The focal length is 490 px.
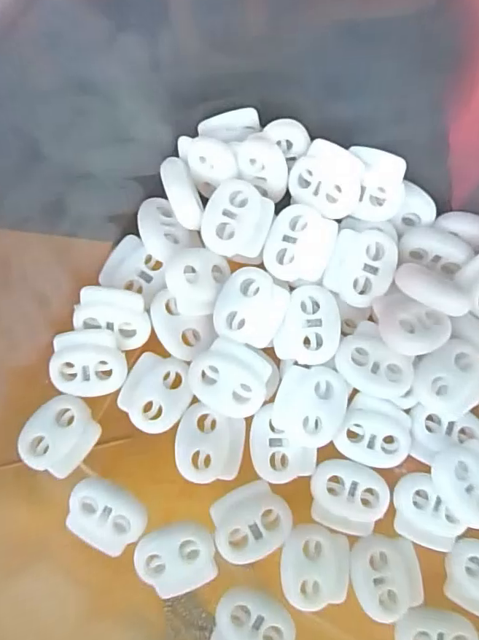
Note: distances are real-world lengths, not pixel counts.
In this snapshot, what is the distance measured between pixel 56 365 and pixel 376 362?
0.090 m

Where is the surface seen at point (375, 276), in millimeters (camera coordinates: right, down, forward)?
(39, -12, 140)

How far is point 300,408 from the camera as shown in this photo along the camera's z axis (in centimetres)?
13.3

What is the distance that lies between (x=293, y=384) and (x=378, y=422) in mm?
27

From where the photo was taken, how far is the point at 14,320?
8.46 inches

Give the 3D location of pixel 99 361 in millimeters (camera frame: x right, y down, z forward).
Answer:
(-40, 12, 137)

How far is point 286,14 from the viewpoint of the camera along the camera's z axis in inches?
5.21

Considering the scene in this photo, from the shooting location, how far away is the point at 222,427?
0.136 meters

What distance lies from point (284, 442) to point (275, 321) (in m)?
0.034

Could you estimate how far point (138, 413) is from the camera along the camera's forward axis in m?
0.136

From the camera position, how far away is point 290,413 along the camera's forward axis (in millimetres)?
133

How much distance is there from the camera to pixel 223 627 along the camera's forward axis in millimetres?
128

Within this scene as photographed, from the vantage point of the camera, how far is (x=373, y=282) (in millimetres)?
140

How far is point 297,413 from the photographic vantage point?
13.3 cm

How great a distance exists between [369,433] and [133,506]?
69mm

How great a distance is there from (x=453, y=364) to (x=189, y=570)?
3.59 inches

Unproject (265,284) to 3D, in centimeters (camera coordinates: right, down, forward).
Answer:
(0.7, -1.0, 13.7)
